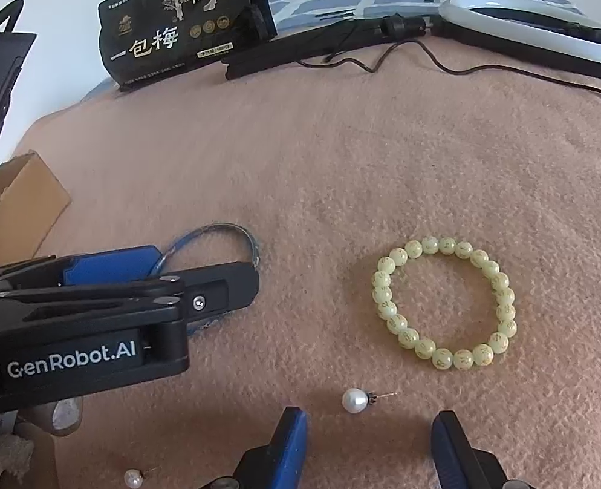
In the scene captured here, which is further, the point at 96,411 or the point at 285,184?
the point at 285,184

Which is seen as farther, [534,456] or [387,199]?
[387,199]

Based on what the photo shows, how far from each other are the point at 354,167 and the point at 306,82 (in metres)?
0.146

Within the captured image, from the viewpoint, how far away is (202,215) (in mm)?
221

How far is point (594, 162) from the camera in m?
0.172

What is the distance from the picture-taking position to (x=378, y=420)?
0.386 feet

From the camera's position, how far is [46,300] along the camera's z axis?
0.290 feet

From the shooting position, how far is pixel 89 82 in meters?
0.717

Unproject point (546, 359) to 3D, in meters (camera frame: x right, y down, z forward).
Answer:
(0.092, 0.040, 0.112)

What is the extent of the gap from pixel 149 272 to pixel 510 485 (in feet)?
0.644

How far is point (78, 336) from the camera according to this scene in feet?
0.262

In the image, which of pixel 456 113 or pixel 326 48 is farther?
pixel 326 48

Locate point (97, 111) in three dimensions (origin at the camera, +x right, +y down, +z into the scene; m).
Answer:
(-0.309, -0.213, 0.478)

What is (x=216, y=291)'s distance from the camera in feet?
0.452

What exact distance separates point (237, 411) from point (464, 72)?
0.978 ft

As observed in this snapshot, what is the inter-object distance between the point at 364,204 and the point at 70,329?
0.481ft

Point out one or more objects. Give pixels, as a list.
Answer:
- bracelet (444,361)
- bangle (235,230)

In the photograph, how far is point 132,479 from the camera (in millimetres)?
121
